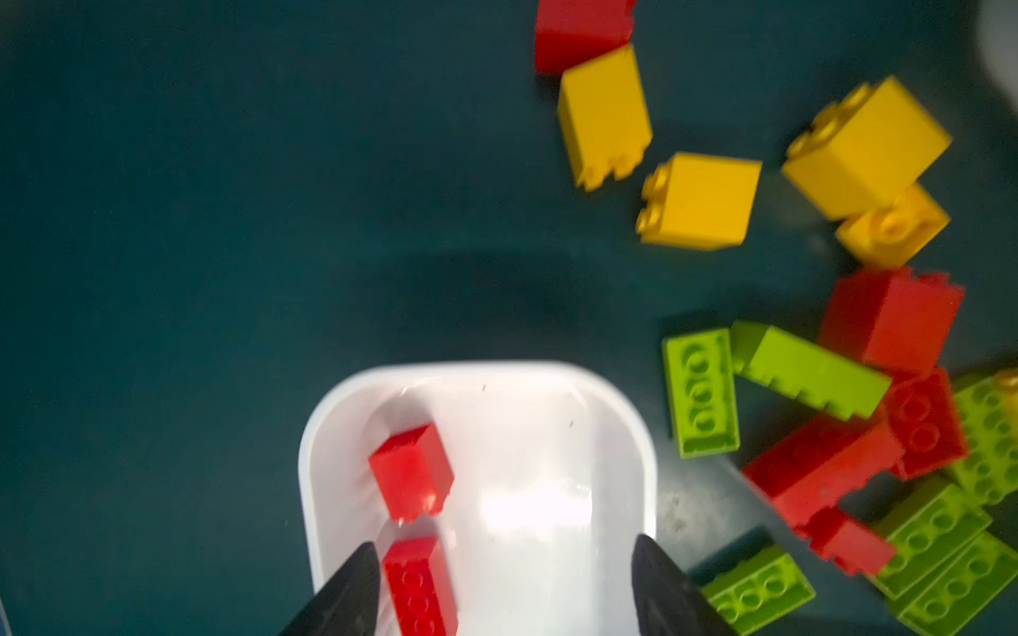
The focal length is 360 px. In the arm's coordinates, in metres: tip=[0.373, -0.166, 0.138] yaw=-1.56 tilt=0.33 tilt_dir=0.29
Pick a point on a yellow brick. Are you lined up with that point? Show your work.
Yellow brick: pixel (875, 140)
Spot straight below the gripper: (519, 397)
Offset right in the picture: about 0.157 m
Offset up in the picture: about 0.122 m
Picture right, in the arm's axes = (cos(yaw), sin(yaw)) = (cos(-1.56), sin(-1.56)) = (0.011, -1.000)
Picture up, in the arm's axes = (-sin(yaw), cos(yaw)) = (1.000, 0.011)
Move = offset right * picture right + offset up * picture up = 0.157 * (0.011, -1.000) + 0.122 * (1.000, 0.011) = (0.124, -0.156) m
New position = tip + move = (0.373, -0.166) + (0.124, -0.156) = (0.497, -0.322) m
Distance to move = sqrt(0.124^2 + (-0.156)^2) = 0.199 m
Lined up (within 0.02 m)? 0.199 >= 0.02, so no
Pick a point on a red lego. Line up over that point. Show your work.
Red lego: pixel (411, 469)
Spot straight below the gripper: (519, 397)
Offset right in the picture: about -0.059 m
Offset up in the picture: about -0.031 m
Picture right, in the arm's axes = (cos(yaw), sin(yaw)) = (cos(-1.56), sin(-1.56)) = (0.011, -1.000)
Picture up, in the arm's axes = (-sin(yaw), cos(yaw)) = (1.000, 0.011)
Move = offset right * picture right + offset up * picture up = -0.059 * (0.011, -1.000) + (-0.031) * (1.000, 0.011) = (-0.032, 0.059) m
New position = tip + move = (0.373, -0.166) + (-0.032, 0.059) = (0.341, -0.107) m
Distance to move = sqrt((-0.032)^2 + 0.059^2) = 0.067 m
Lined up already (within 0.02 m)? 0.067 >= 0.02, so no
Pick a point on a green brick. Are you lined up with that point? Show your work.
Green brick: pixel (698, 356)
Spot straight below the gripper: (519, 397)
Offset right in the picture: about 0.099 m
Offset up in the picture: about 0.027 m
Picture right, in the arm's axes = (cos(yaw), sin(yaw)) = (cos(-1.56), sin(-1.56)) = (0.011, -1.000)
Picture up, in the arm's axes = (-sin(yaw), cos(yaw)) = (1.000, 0.011)
Move = offset right * picture right + offset up * picture up = 0.099 * (0.011, -1.000) + 0.027 * (1.000, 0.011) = (0.028, -0.099) m
New position = tip + move = (0.373, -0.166) + (0.028, -0.099) = (0.401, -0.265) m
Distance to move = sqrt(0.028^2 + (-0.099)^2) = 0.103 m
Lined up (within 0.02 m)? 0.103 >= 0.02, so no
